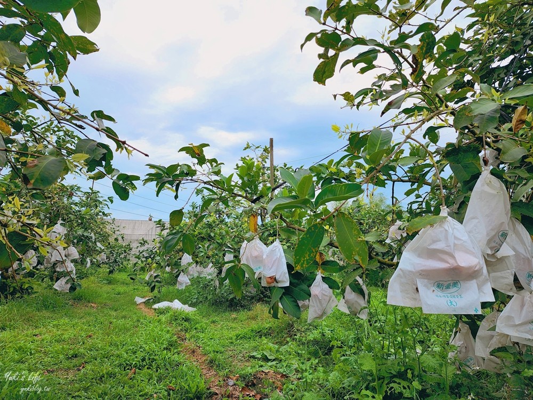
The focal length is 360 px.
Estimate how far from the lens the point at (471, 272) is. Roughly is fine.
34 in
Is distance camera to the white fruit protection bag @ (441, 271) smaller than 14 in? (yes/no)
No
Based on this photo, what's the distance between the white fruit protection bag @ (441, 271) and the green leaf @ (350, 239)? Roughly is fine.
10 in
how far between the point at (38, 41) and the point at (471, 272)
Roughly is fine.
51 in
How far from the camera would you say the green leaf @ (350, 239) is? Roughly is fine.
33 in
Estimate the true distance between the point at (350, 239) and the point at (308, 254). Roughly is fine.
4 in
